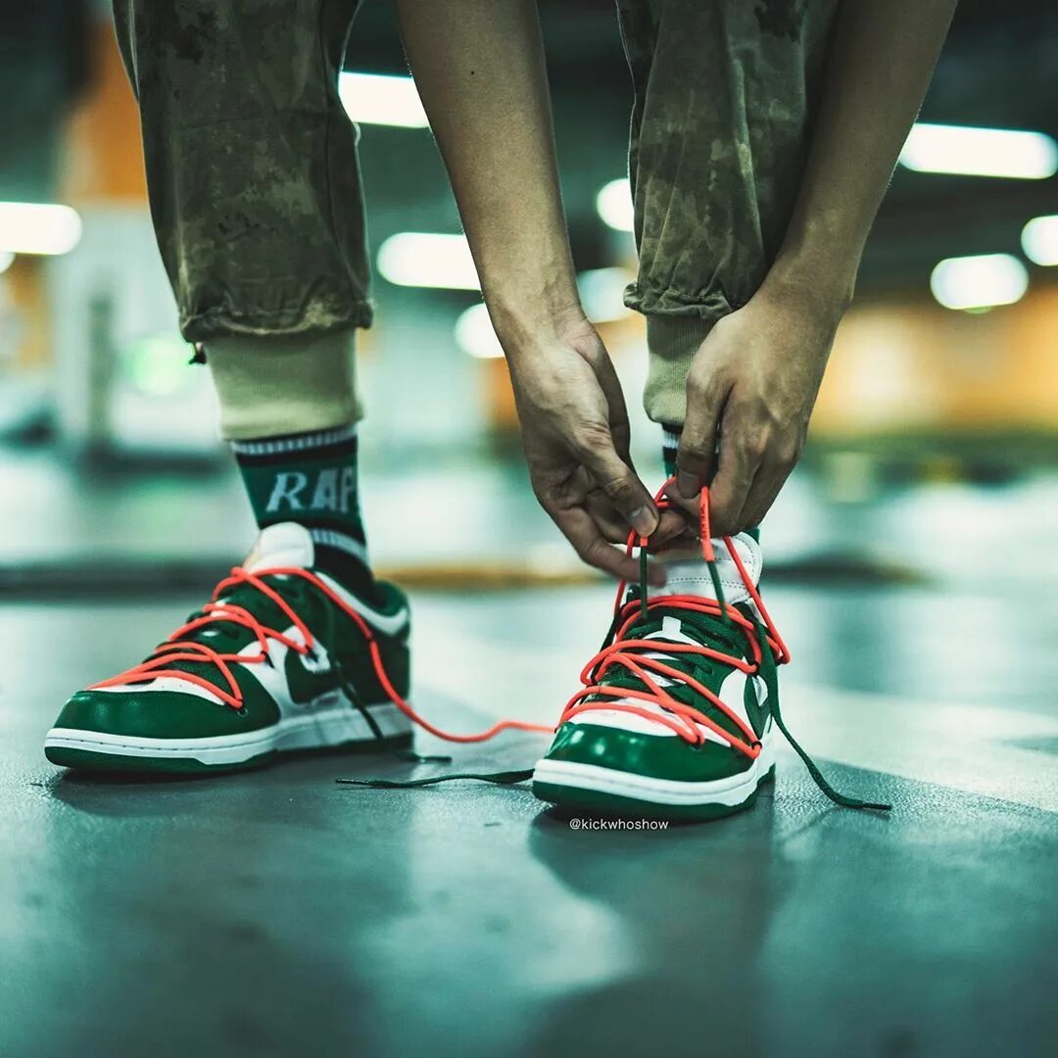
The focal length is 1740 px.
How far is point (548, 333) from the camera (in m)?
1.171
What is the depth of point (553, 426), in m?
1.156
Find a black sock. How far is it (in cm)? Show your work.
Position in the image: (312, 495)
Endpoints: (272, 438), (371, 593)
Size in the image = √((371 - 272)² + (593 - 438)²) = 184 px
Actual size ≈ 14.4 cm
Depth = focal length · actual size / size in the image = 1740 · 14.4 / 184 = 136.2 cm
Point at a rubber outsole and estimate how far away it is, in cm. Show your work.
Position in the image: (200, 767)
Endpoints: (51, 761), (409, 745)
Size in the image = √((409 - 51)² + (761 - 745)²) = 358 px
Actual size ≈ 24.7 cm
Depth = focal length · actual size / size in the image = 1740 · 24.7 / 358 = 120.1 cm
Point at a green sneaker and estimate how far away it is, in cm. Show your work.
Position in the image: (251, 675)
Endpoints: (44, 751), (407, 618)
Size in the image = √((407 - 44)² + (751 - 618)²) = 387 px
Actual size ≈ 28.5 cm
Depth = focal length · actual size / size in the image = 1740 · 28.5 / 387 = 128.1 cm
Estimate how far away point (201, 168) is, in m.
1.308
